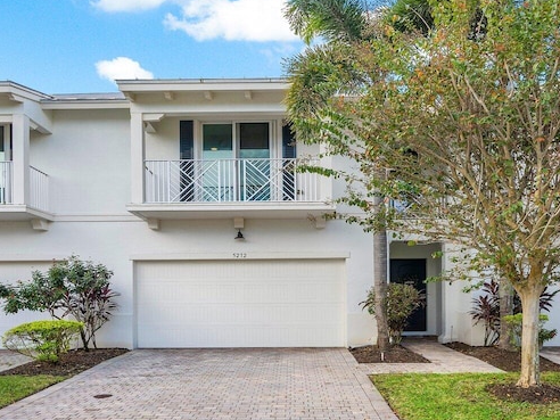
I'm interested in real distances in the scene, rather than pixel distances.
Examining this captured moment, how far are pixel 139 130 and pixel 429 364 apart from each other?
7.90 meters

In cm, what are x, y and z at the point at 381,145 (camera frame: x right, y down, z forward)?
(132, -84, 708)

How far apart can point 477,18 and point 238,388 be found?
7.44 m

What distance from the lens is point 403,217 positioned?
7.89m

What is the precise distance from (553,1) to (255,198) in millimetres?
8067

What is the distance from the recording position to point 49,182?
43.7 feet

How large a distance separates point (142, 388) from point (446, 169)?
18.1 ft

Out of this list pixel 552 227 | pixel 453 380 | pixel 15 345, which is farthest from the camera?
pixel 15 345

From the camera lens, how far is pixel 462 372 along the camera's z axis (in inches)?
356

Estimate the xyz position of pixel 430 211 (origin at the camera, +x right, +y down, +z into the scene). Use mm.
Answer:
(2002, 15, 7218)

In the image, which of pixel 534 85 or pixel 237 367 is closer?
pixel 534 85

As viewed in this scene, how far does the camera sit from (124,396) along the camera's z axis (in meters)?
7.91

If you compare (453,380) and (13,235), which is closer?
(453,380)

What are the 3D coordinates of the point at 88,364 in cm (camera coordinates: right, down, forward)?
(-362, 293, 1061)

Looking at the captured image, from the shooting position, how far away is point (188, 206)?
39.3 feet

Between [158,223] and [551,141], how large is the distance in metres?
9.03

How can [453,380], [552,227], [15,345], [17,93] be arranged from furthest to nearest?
[17,93], [15,345], [453,380], [552,227]

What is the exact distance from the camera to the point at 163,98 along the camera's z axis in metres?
12.6

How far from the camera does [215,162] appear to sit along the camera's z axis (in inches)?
497

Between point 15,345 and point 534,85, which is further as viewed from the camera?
point 15,345

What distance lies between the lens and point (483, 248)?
698 centimetres

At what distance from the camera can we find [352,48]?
8.90 meters

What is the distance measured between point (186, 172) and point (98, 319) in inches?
152
